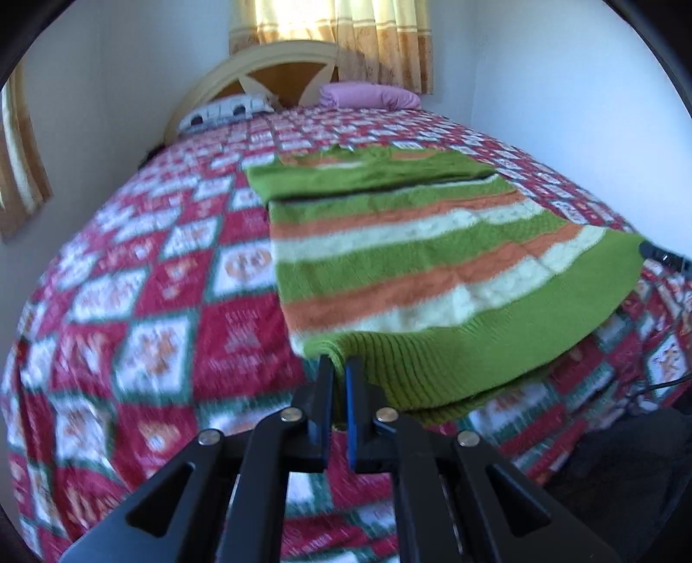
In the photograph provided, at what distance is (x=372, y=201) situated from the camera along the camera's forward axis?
1.123 feet

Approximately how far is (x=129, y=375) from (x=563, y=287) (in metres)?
0.426

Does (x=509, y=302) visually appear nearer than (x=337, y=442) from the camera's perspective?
No

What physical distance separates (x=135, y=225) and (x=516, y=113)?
2334 millimetres

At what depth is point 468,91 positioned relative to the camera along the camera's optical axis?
1.627 m

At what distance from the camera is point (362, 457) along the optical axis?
0.206ft

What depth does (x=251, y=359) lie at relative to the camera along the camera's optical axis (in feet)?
0.632

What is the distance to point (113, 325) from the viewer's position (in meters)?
0.214

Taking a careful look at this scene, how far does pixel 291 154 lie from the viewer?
0.538 metres

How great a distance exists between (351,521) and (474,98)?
9.047 feet

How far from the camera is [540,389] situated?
0.156 m

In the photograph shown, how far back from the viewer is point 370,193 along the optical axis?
365 millimetres

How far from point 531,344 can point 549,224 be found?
25.1 cm

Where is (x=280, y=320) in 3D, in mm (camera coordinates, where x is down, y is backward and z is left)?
(21, -217, 48)

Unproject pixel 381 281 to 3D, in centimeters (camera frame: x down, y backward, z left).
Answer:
(-1.2, -23.5, -3.9)

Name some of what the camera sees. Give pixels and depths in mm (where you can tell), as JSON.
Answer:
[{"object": "red-and-white checked quilt", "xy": [143, 303], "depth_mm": 237}, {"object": "sweater", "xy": [415, 260], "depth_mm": 256}, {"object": "headboard", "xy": [260, 69]}]

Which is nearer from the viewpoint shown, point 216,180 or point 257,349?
point 257,349

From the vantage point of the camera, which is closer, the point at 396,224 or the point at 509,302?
the point at 509,302
